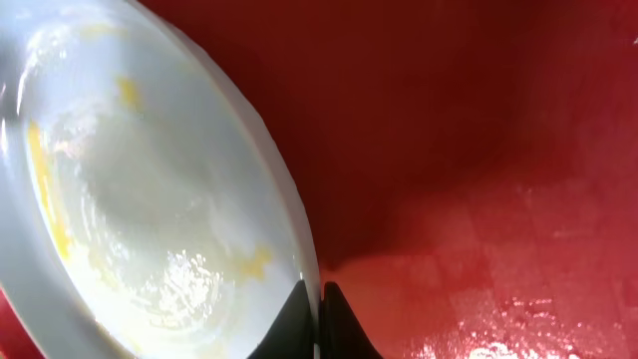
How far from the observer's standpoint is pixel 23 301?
0.148 meters

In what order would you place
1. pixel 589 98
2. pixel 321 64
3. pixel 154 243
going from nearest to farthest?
pixel 589 98, pixel 321 64, pixel 154 243

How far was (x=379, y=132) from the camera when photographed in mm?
91

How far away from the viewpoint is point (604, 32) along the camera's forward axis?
0.067 meters

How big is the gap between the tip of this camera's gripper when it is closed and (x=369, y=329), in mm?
29

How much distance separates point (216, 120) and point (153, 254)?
0.214 ft

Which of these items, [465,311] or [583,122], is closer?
[583,122]

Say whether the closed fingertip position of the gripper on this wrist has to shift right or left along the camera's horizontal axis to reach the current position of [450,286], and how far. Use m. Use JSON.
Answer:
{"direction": "right", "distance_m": 0.040}

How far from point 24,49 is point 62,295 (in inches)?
4.22

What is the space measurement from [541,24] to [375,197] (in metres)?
0.057

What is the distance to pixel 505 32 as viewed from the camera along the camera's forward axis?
7.3 centimetres

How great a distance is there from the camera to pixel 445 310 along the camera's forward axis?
0.320ft

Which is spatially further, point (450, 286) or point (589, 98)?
point (450, 286)

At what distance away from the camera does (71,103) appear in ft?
0.395

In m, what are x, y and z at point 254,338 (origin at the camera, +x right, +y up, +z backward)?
(-0.022, -0.058, -0.115)

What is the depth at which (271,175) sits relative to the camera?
0.095m

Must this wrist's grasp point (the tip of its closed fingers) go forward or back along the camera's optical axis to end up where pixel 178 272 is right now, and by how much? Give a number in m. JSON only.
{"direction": "forward", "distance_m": 0.028}

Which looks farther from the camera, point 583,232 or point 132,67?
point 132,67

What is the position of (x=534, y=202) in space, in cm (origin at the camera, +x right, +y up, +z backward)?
(5.5, -0.6, -8.0)

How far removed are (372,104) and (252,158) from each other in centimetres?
3.8

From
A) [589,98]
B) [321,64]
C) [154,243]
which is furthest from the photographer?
[154,243]

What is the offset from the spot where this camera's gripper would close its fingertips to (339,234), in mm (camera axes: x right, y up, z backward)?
(8, 17, -10)

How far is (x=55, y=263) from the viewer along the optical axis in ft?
0.490

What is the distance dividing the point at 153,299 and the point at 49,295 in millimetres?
59

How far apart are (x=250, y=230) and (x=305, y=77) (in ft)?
0.165

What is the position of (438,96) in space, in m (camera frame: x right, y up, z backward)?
(0.031, 0.021, -0.082)

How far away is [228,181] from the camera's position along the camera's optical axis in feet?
0.332
